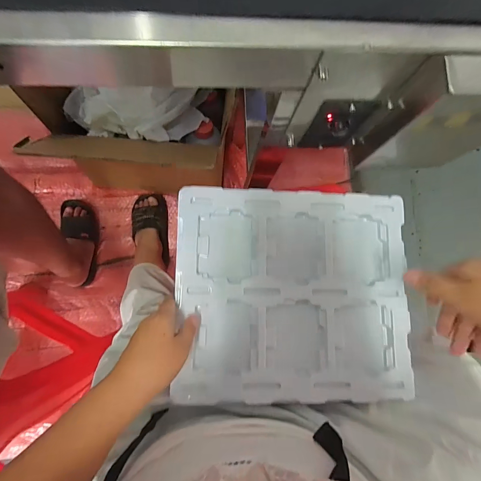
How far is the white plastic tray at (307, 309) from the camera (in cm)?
40.4
